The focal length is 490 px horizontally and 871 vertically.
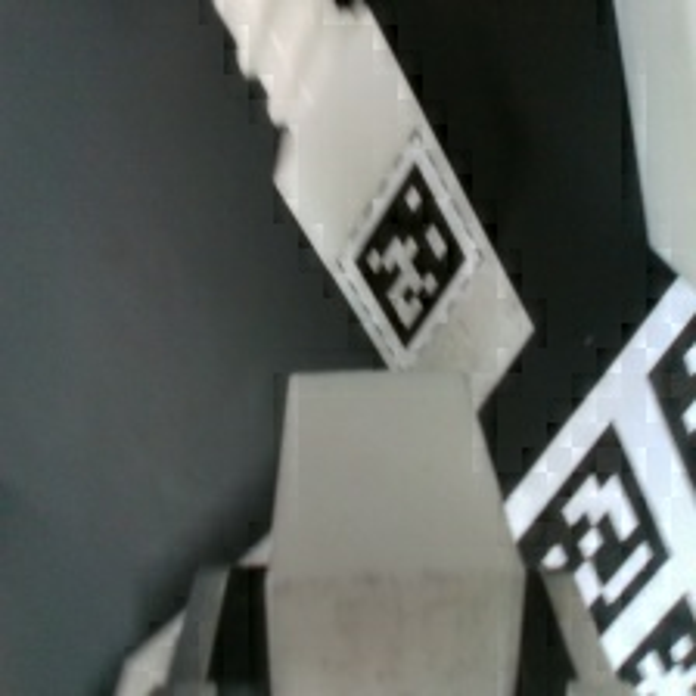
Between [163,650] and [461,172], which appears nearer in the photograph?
[461,172]

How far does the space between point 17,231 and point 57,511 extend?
0.06 meters

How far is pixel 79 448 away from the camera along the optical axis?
0.16 metres

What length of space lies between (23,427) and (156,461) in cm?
4.1

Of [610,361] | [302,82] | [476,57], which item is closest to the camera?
[302,82]

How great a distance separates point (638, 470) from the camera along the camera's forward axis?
0.592 feet

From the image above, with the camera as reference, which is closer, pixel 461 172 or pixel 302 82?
pixel 302 82

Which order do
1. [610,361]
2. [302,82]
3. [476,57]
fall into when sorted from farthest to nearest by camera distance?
1. [610,361]
2. [476,57]
3. [302,82]

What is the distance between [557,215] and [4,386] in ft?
0.58

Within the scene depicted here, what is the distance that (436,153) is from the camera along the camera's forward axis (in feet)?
0.39

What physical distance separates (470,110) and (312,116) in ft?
0.18

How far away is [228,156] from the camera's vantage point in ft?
0.47

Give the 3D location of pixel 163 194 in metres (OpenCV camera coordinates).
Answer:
(-0.056, -0.025, 0.145)

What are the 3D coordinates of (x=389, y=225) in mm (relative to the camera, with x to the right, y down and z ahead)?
(9, -16, 121)

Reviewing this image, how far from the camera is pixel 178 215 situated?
14.7cm

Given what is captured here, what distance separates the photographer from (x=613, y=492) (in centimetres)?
18.2

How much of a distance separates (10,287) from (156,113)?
2.17 inches

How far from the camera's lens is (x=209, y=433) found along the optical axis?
6.45 inches

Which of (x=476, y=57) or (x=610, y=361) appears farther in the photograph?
(x=610, y=361)

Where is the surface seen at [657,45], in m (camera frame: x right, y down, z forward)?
(0.081, -0.045, 0.131)

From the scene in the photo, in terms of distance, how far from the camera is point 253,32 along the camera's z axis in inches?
4.50

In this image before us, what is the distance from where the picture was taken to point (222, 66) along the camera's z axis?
138mm

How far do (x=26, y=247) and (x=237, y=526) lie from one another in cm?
8.2
